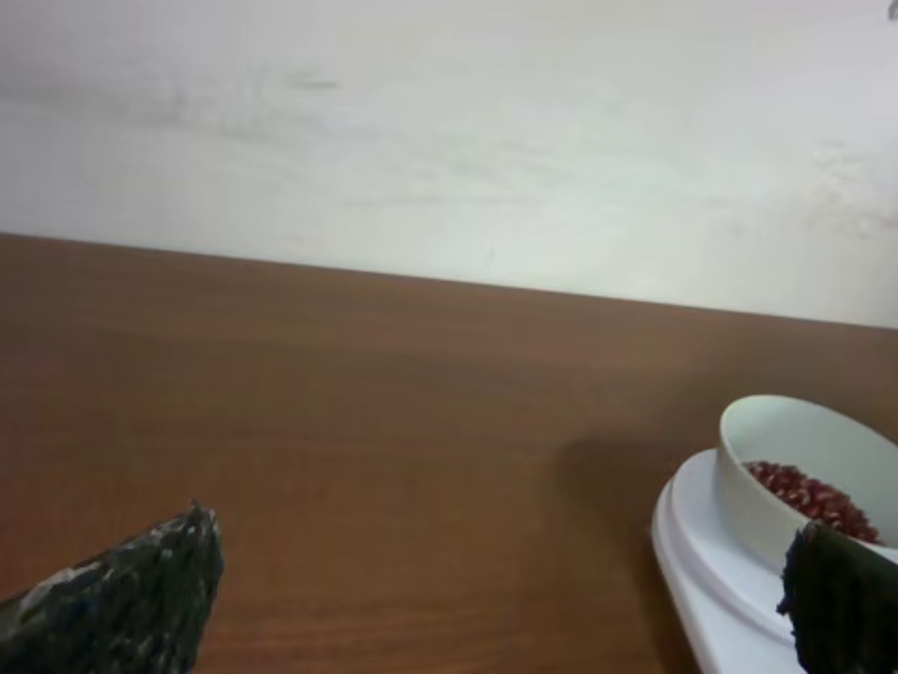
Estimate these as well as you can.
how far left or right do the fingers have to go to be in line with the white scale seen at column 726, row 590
4.2 inches to the right
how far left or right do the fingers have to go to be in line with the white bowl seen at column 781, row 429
6.6 inches to the right
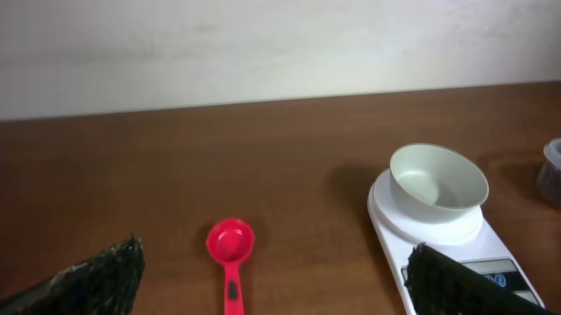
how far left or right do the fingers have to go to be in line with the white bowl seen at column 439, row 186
9.1 inches to the right
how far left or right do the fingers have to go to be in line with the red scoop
2.6 inches to the left
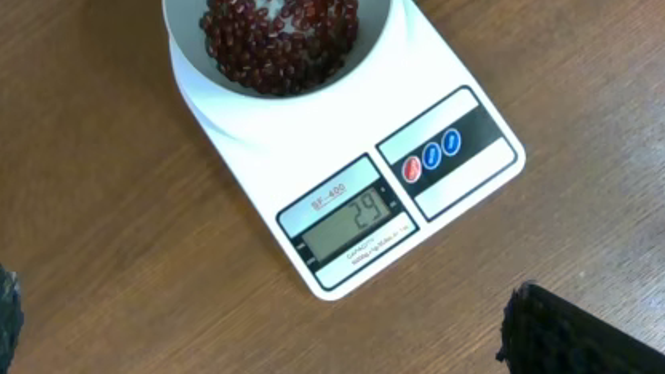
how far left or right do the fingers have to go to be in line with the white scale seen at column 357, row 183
2.0 inches to the right
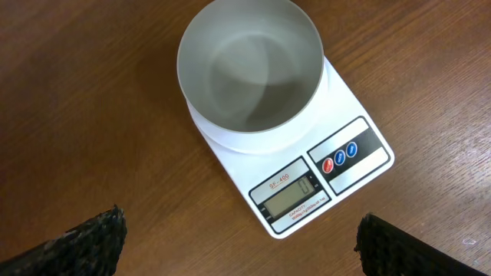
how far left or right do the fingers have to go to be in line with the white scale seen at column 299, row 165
2.2 inches to the right
